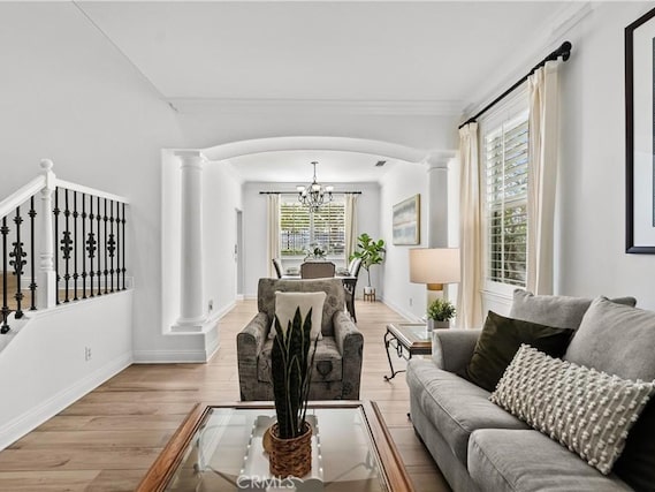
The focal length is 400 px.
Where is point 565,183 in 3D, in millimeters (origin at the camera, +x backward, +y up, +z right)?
(-2623, 401, 1532)

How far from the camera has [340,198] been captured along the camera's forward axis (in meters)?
9.02

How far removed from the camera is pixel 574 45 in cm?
254

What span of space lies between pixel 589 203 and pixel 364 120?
236 cm

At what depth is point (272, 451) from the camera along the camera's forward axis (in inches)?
56.2

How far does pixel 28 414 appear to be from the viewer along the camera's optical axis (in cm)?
251

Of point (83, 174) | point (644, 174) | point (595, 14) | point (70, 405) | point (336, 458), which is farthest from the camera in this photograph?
point (83, 174)

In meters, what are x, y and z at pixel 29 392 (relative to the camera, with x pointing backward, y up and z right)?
(-2.53, -0.96, -1.95)

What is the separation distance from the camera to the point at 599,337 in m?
1.67

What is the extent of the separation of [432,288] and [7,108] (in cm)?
464

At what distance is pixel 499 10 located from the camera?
2.57m

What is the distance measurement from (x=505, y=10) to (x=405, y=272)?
4.40m

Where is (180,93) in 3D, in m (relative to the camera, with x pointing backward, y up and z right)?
(-3.86, 1.49, -1.45)

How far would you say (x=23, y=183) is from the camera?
408cm

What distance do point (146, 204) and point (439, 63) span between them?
3039 mm

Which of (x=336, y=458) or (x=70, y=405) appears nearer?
(x=336, y=458)

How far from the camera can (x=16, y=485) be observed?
1.95 m

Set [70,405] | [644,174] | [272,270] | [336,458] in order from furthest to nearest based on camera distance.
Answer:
[272,270] > [70,405] > [644,174] > [336,458]

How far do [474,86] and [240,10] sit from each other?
89.6 inches

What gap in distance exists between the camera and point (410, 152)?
437 cm

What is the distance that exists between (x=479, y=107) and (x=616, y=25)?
1712 mm

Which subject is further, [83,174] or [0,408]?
[83,174]

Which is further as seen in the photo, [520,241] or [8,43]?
[8,43]
